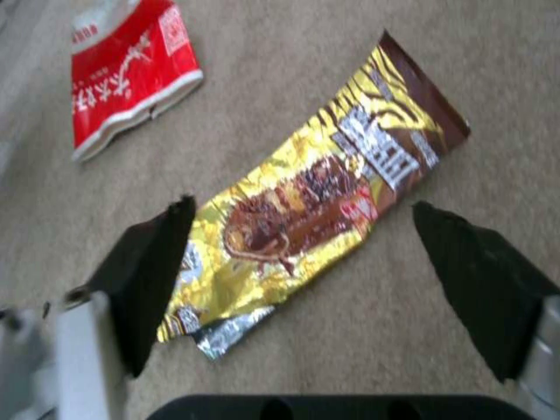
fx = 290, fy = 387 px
(1) How far away from the viewer does the red wrapper at (129, 75) sit in cm? Use a full sentence.
Solution: The distance between the lens and the red wrapper at (129, 75) is 29 cm.
(2) More than 40 cm between the camera and the gold wrapper at (315, 198)? Answer yes or no.
Solution: No
(3) From the camera's point of view, is point (359, 330) more than 20 cm away? Answer yes or no.
Solution: No
(4) Say how far the gold wrapper at (315, 198) is from the red wrapper at (129, 75). Measure in cm. Use a full sentence.
Solution: The estimated distance from the red wrapper at (129, 75) to the gold wrapper at (315, 198) is 24 cm.
(5) Is point (275, 325) farther from the camera than point (423, 25)? Answer yes or no.
Solution: No
(6) Depth reading at point (107, 143) in cm? Tell me briefly.
Solution: From the lens, point (107, 143) is about 29 cm away.
(7) Point (196, 244) closer than point (252, 51)? Answer yes or no.
Solution: Yes
